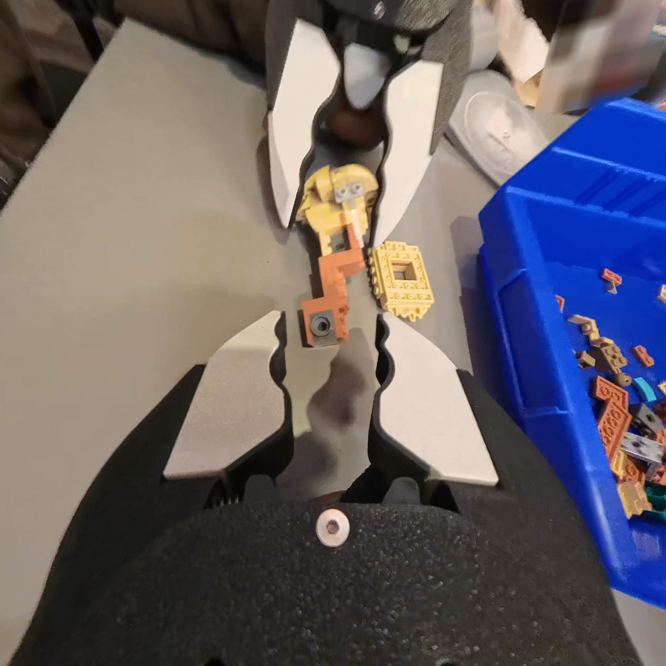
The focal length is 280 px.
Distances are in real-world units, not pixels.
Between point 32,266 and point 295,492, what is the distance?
180 millimetres

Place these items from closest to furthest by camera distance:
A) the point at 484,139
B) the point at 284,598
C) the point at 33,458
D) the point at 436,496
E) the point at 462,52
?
the point at 284,598 < the point at 436,496 < the point at 33,458 < the point at 462,52 < the point at 484,139

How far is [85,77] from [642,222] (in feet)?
1.835

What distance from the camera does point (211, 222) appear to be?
0.181 m

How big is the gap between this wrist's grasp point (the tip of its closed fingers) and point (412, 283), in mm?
69

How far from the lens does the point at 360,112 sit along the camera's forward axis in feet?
0.605

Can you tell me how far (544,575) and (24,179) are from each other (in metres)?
0.280

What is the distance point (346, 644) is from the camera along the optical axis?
0.038m

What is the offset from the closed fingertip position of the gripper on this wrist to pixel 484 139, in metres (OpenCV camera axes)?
(0.149, -0.180, 0.129)

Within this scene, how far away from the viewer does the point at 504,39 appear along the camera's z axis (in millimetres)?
350

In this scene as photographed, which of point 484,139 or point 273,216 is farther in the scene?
point 484,139

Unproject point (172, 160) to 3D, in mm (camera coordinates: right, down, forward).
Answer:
(-111, -119, 192)

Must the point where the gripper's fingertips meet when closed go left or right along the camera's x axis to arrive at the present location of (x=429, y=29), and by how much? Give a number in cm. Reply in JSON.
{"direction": "right", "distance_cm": 4.7}

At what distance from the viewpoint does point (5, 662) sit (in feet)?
0.320

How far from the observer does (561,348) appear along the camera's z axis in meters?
0.139

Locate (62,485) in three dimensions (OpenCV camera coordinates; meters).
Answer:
(-0.114, 0.064, 0.118)

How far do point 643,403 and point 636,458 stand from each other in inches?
1.94

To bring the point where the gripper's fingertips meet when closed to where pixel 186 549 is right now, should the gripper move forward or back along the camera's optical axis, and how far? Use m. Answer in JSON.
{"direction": "back", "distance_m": 0.098}

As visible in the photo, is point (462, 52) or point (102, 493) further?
point (462, 52)

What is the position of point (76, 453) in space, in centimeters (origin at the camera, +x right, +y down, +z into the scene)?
(-11.3, 5.3, 12.3)

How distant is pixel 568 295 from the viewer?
225mm

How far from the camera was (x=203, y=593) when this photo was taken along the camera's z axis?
42 mm

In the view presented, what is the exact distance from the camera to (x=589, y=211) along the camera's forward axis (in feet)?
0.618

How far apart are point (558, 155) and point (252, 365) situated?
200 mm

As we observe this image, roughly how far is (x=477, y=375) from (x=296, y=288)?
0.130m

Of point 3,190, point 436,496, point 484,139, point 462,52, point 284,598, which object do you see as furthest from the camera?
point 484,139

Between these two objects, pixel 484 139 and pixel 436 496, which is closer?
pixel 436 496
